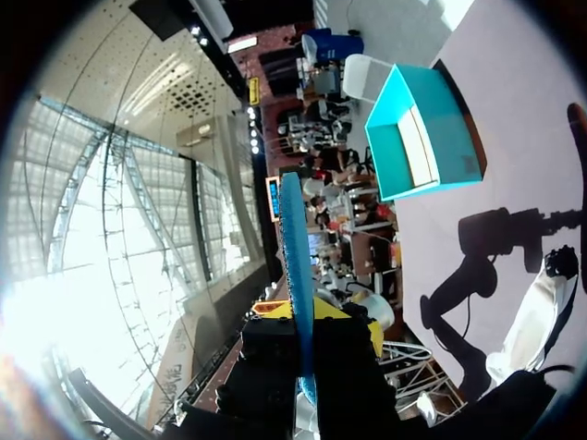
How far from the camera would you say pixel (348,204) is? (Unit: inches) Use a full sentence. Along the camera's viewing axis, pixel (348,204) is 100.7 inches out.
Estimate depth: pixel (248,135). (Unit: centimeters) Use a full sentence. In camera coordinates, pixel (248,135) has a depth of 633.8 centimeters.
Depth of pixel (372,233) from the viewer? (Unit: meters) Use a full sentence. In camera coordinates, pixel (372,233) has a depth of 2.524 meters.
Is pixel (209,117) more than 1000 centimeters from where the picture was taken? No.
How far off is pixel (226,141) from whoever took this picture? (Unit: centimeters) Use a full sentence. Relative to the camera, pixel (226,141) sits at a depth of 596.4 centimeters.
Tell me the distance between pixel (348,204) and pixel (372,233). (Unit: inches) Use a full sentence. A string stretched from pixel (348,204) to pixel (372,233) would measure 20.9 inches.
